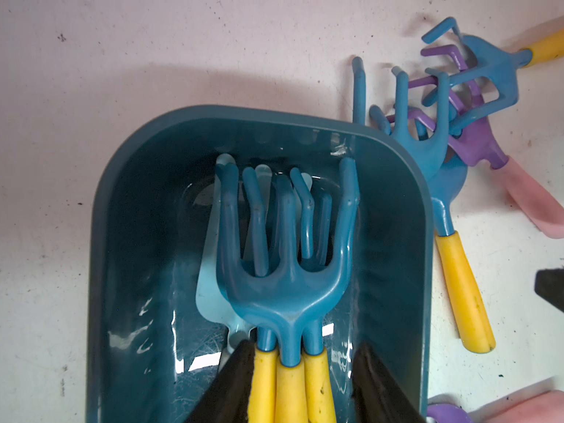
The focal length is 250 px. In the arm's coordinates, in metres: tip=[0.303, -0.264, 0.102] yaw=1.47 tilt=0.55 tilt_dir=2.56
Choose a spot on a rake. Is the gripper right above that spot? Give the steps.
Rake: pixel (284, 293)
Going straight down, the gripper lands at: (279, 310)
Gap right in the picture ≈ 0.003 m
Gap up in the picture ≈ 0.009 m
Picture right, in the arm's axes = (cos(yaw), sin(yaw)) = (cos(1.47), sin(1.47)) = (0.101, 0.995)
Picture up, in the arm's axes = (-sin(yaw), cos(yaw)) = (-0.995, 0.101)
Move = gap right · picture right + gap up · picture up = 0.003 · (0.101, 0.995) + 0.009 · (-0.995, 0.101) = (-0.009, 0.004) m
Goal = tip + move = (0.303, -0.264) + (-0.009, 0.004) = (0.294, -0.260) m
Distance to move = √((-0.009)² + 0.004²) = 0.010 m
Lined up (within 0.02 m)? 0.010 < 0.02, so yes
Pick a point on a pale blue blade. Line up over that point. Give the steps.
Pale blue blade: pixel (212, 300)
Going straight down, the gripper lands at: (279, 310)
Gap right in the picture ≈ -0.039 m
Gap up in the picture ≈ -0.002 m
Picture right, in the arm's axes = (cos(yaw), sin(yaw)) = (cos(1.47), sin(1.47)) = (0.101, 0.995)
Picture up, in the arm's axes = (-sin(yaw), cos(yaw)) = (-0.995, 0.101)
Move = gap right · picture right + gap up · picture up = -0.039 · (0.101, 0.995) + (-0.002) · (-0.995, 0.101) = (-0.002, -0.039) m
Goal = tip + move = (0.303, -0.264) + (-0.002, -0.039) = (0.301, -0.303) m
Distance to move = √((-0.002)² + (-0.039)²) = 0.039 m
Lined up to begin with (within 0.02 m)? 0.039 ≥ 0.02, so no
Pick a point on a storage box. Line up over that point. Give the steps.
Storage box: pixel (127, 266)
Going straight down, the gripper lands at: (279, 310)
Gap right in the picture ≈ -0.074 m
Gap up in the picture ≈ 0.029 m
Picture right, in the arm's axes = (cos(yaw), sin(yaw)) = (cos(1.47), sin(1.47)) = (0.101, 0.995)
Picture up, in the arm's axes = (-sin(yaw), cos(yaw)) = (-0.995, 0.101)
Move = gap right · picture right + gap up · picture up = -0.074 · (0.101, 0.995) + 0.029 · (-0.995, 0.101) = (-0.036, -0.071) m
Goal = tip + move = (0.303, -0.264) + (-0.036, -0.071) = (0.267, -0.335) m
Distance to move = √((-0.036)² + (-0.071)²) = 0.080 m
Lined up to begin with (within 0.02 m)? 0.080 ≥ 0.02, so no
